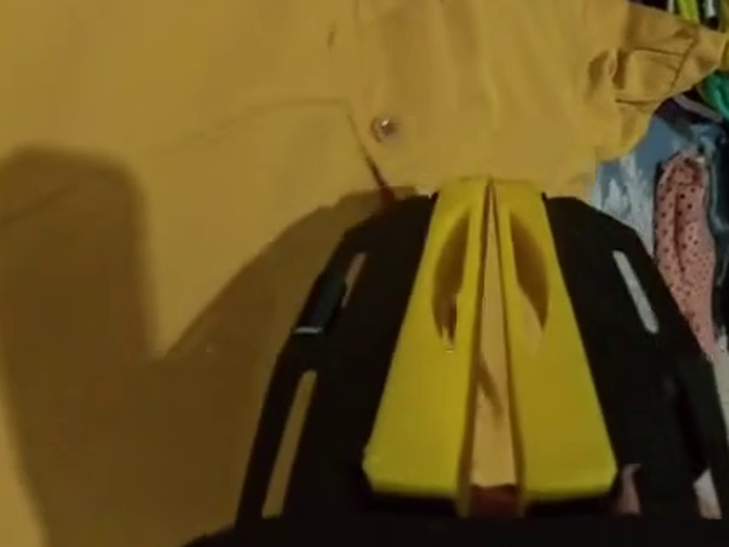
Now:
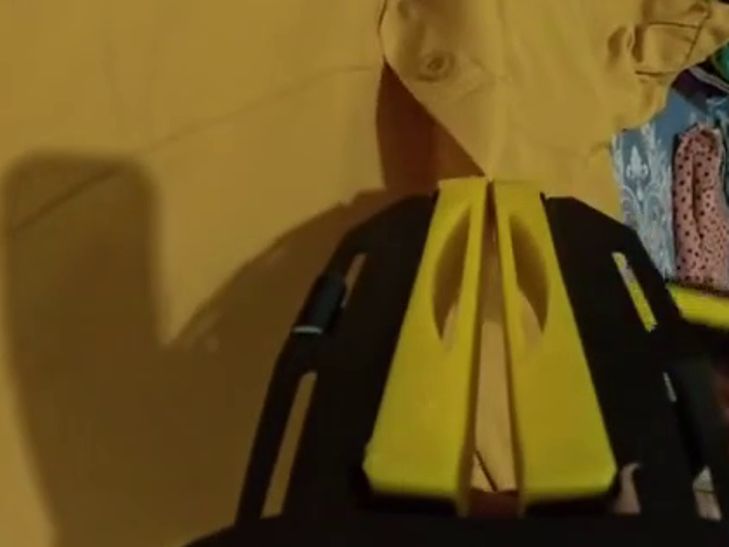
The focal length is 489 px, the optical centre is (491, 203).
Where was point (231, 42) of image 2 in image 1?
[156, 72]
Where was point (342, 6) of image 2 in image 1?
[286, 30]
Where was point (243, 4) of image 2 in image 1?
[172, 28]
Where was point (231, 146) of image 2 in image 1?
[151, 190]
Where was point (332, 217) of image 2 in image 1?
[266, 268]
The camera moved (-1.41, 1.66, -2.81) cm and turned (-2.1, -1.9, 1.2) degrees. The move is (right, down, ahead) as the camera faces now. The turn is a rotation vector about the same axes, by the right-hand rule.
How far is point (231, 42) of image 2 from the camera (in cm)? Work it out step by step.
Same point in image 1: (156, 72)
Lens distortion: too large to triangulate
Estimated depth ≈ 20.1 cm
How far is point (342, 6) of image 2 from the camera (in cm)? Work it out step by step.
Same point in image 1: (286, 30)
Lens distortion: too large to triangulate
Estimated depth ≈ 24.8 cm
